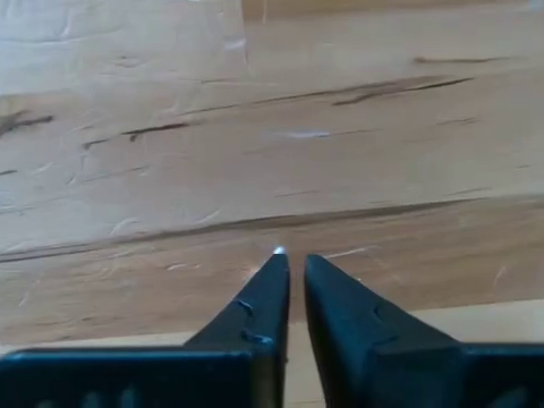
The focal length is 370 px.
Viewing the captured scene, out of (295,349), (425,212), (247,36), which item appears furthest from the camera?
(295,349)

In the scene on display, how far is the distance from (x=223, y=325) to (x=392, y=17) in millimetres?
86

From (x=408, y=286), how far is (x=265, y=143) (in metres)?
0.07

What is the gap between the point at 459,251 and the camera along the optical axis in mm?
126

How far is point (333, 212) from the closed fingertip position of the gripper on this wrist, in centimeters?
2.2

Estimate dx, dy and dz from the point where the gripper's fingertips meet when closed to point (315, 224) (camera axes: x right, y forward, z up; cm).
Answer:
(0.5, 1.1, 1.2)

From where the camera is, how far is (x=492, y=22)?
9.8 cm

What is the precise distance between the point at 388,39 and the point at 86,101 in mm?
84

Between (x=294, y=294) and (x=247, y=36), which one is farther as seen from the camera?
(x=294, y=294)

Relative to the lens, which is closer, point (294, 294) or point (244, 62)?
point (244, 62)

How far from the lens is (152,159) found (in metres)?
0.11

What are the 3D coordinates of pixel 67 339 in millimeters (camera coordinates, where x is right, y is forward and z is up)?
(-77, 138, -51)

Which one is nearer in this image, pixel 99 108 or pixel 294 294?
pixel 99 108

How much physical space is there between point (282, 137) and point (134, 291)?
0.245ft

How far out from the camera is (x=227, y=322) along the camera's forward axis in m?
0.07

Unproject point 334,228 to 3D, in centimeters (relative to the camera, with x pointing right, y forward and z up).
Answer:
(2.0, 12.1, -0.8)

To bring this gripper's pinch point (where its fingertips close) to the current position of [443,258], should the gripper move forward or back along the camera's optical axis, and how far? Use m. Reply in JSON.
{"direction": "forward", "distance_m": 0.018}

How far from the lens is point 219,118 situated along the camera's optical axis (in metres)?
0.10

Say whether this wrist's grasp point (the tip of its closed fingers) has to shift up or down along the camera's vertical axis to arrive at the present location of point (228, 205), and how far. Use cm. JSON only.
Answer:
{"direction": "up", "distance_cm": 1.9}

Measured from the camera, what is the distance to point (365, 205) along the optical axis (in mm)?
118

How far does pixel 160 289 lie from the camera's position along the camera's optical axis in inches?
5.08

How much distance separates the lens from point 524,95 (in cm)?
10.6

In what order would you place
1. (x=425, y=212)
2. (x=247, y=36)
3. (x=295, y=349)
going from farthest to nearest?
1. (x=295, y=349)
2. (x=425, y=212)
3. (x=247, y=36)

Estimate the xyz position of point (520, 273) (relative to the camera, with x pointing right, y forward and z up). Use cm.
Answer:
(8.8, 13.2, -2.5)

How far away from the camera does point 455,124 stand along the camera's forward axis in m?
0.11

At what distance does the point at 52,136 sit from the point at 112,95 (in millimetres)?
22
